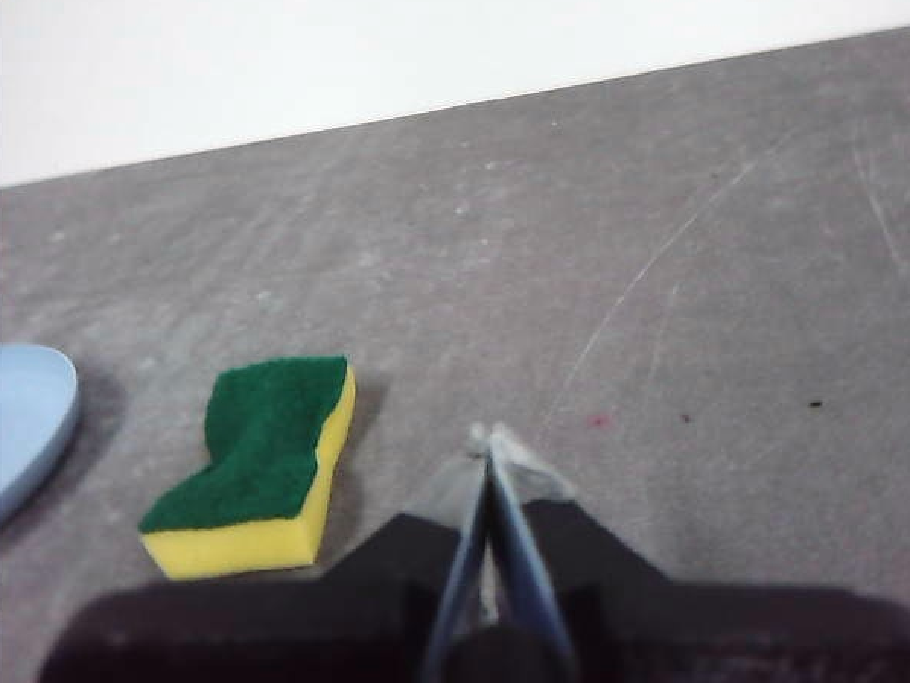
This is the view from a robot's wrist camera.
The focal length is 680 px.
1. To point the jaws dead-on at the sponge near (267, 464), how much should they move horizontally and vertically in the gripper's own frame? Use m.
0.091 metres left, then 0.086 metres down.
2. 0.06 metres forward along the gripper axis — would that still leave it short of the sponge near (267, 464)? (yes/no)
Yes.
